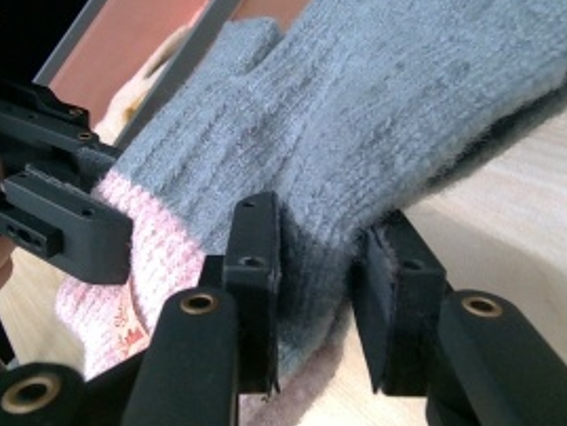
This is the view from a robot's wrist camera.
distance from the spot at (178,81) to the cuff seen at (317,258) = 8.4 in.
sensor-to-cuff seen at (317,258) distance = 3.5 in.
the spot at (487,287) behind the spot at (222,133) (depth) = 3.9 in.
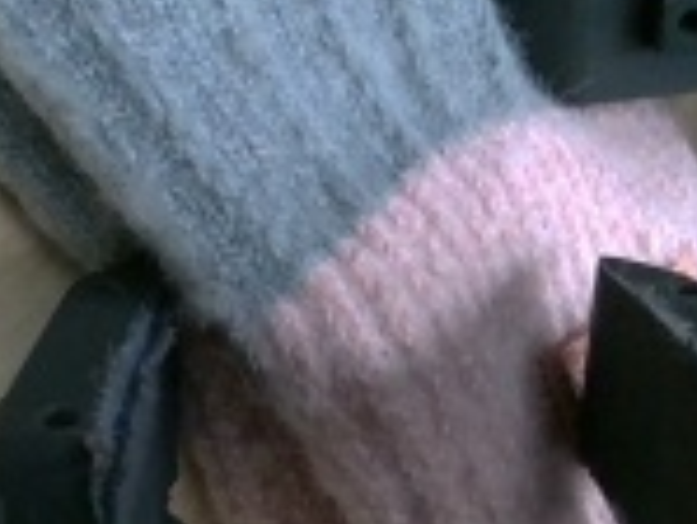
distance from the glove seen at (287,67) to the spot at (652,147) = 2.4 in.
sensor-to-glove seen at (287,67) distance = 4.3 in.
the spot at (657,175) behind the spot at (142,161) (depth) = 1.5 in.
